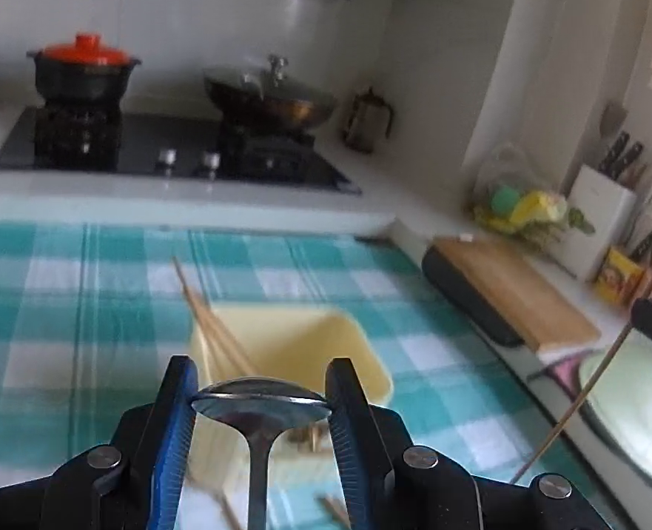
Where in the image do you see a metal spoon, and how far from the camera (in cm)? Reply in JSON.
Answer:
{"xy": [260, 407], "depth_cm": 11.2}

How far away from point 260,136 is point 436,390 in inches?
25.82

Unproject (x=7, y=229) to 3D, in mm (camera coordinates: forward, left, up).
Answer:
(578, 486, 54)

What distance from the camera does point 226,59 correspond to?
3.793ft

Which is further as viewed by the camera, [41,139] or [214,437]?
[41,139]

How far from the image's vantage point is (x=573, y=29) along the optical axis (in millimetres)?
926

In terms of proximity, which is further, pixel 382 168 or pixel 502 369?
pixel 382 168

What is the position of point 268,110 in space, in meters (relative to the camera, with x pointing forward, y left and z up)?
(0.897, 0.113, 0.317)

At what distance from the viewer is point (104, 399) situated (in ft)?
1.360

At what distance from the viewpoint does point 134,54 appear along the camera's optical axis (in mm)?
1036

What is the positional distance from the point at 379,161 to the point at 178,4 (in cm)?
71.0

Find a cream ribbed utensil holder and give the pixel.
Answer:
[359, 357]

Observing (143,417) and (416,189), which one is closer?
(143,417)

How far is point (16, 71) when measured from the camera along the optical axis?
902 mm

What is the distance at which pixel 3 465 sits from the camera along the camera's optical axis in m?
0.303

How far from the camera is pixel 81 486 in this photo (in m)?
0.061

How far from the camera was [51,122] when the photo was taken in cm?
76.1

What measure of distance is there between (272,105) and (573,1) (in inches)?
32.88

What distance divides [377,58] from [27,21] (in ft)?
3.378
